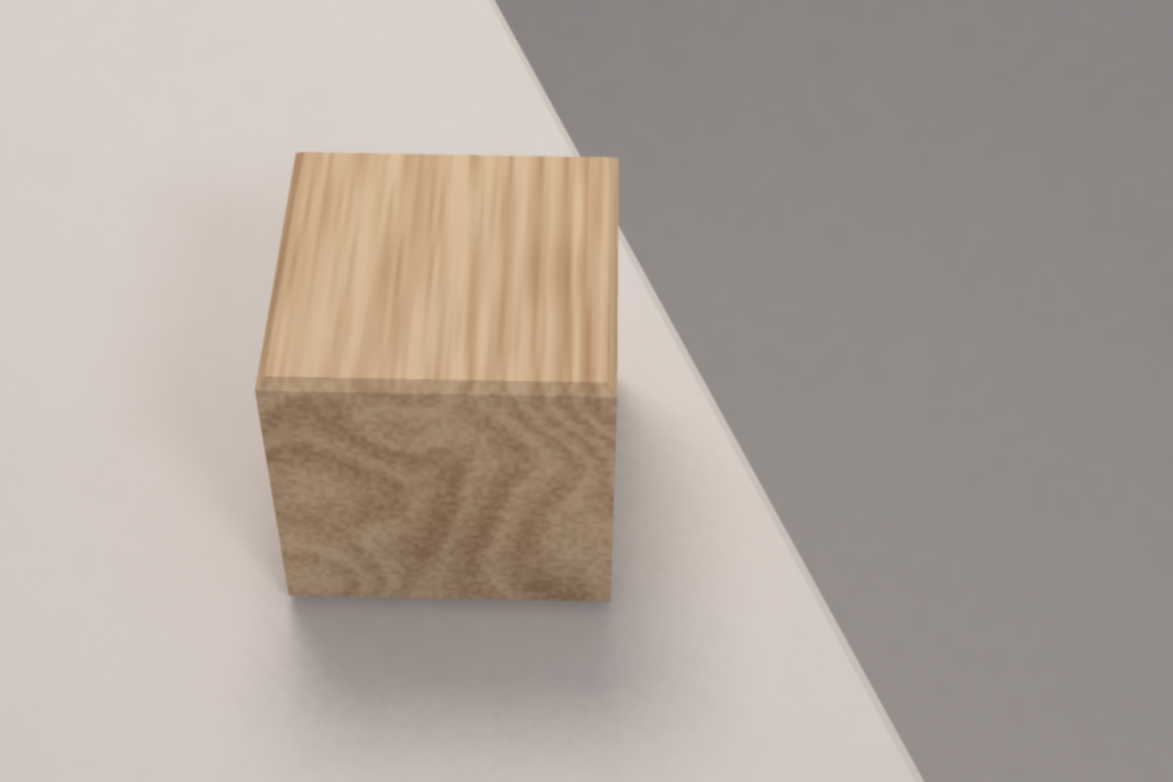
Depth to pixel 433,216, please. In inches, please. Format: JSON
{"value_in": 11.4}

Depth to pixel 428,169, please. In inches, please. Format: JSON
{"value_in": 11.7}

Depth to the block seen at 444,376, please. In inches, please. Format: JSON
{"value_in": 10.6}

